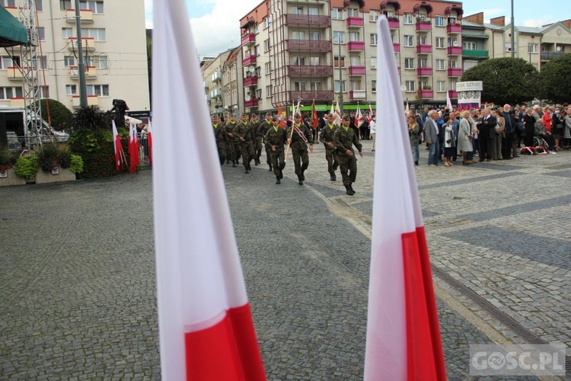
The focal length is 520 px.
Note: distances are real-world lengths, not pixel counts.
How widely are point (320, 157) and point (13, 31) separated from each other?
12.9 metres

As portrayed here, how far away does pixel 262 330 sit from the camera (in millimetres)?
4320

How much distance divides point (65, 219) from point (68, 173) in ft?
26.1

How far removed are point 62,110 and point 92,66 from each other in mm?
12278

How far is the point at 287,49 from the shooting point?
60969 millimetres

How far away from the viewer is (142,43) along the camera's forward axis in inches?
1970

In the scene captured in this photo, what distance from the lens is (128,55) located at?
161 ft

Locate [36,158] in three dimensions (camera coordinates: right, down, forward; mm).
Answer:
(-8228, -1046, 17266)

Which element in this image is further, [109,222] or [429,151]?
[429,151]

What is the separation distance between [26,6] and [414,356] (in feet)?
76.9

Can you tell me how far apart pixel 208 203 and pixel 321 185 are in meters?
12.5

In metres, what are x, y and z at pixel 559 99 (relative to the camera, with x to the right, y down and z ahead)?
(25.82, -8.56, 49.06)

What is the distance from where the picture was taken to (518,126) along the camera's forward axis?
19.2 m

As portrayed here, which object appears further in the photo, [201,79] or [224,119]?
[224,119]

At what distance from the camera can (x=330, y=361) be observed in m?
3.73

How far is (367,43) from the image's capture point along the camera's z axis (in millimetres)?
65375

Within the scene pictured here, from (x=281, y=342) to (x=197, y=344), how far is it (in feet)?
8.64

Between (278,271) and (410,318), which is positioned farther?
(278,271)

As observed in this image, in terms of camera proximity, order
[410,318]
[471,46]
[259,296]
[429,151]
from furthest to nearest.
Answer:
[471,46] > [429,151] > [259,296] > [410,318]

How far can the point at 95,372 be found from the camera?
3.65 metres

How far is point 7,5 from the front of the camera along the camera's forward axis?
45.1m

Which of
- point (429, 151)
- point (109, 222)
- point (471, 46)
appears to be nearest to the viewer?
point (109, 222)

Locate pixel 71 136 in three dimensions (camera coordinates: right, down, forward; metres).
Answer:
(-7.44, -1.90, 18.17)
